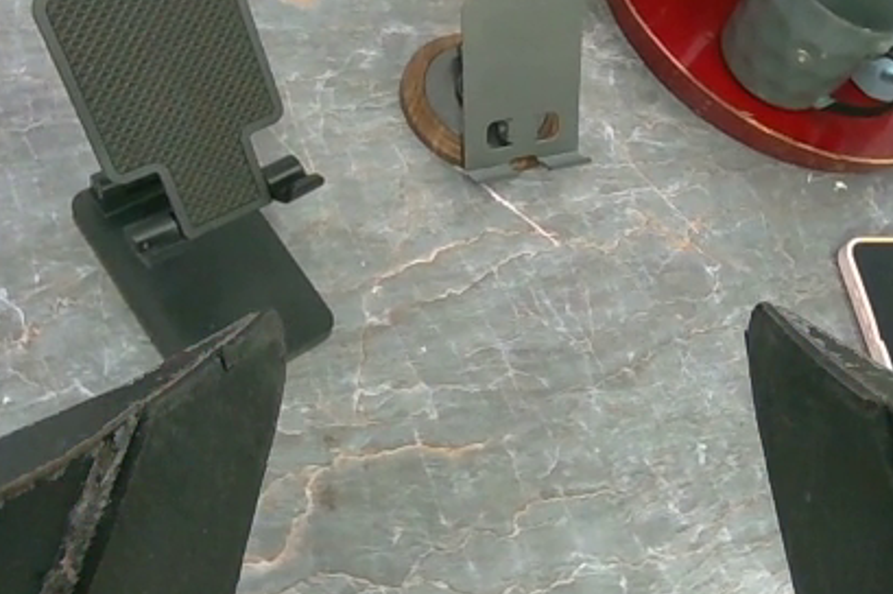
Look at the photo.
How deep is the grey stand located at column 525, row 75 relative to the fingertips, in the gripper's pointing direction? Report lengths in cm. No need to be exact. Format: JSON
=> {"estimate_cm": 25}
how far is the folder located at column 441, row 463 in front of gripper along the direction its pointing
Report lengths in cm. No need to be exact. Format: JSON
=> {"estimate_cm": null}
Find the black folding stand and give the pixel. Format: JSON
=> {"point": [167, 114]}
